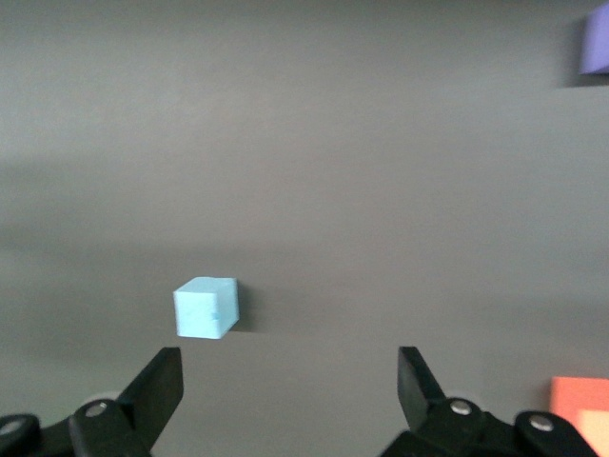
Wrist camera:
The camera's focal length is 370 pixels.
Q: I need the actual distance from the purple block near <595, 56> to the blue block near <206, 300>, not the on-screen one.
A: 496 mm.
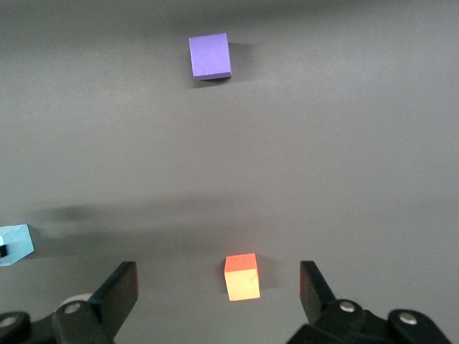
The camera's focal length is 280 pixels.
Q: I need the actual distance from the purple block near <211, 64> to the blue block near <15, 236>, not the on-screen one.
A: 516 mm.
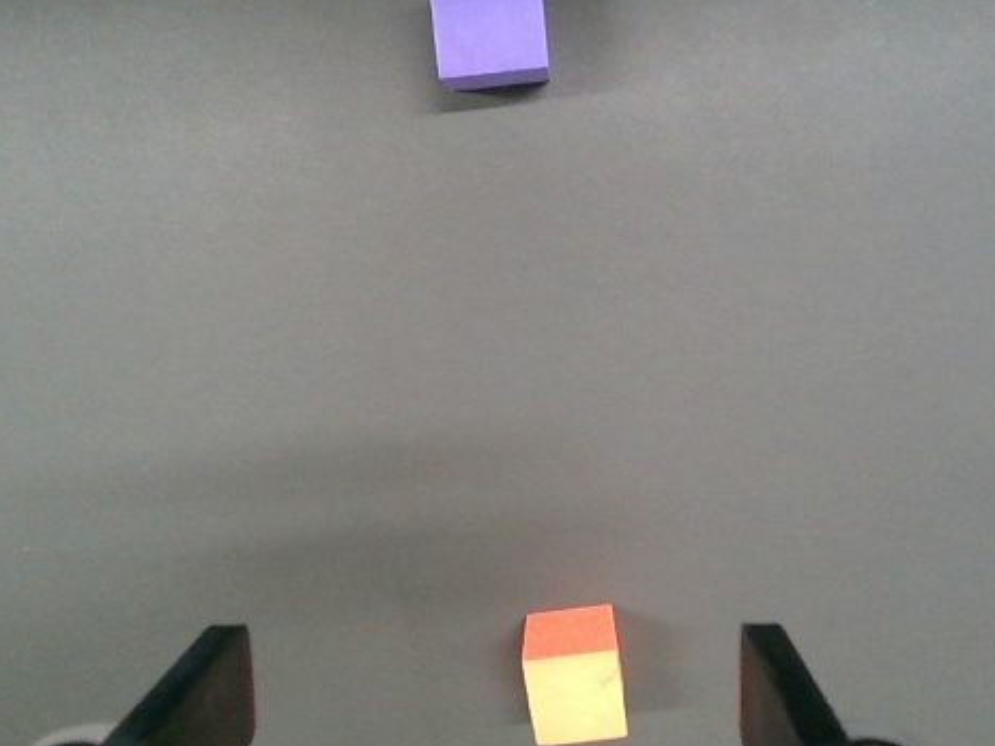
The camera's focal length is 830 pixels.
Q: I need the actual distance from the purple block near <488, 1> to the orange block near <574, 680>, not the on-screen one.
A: 411 mm.
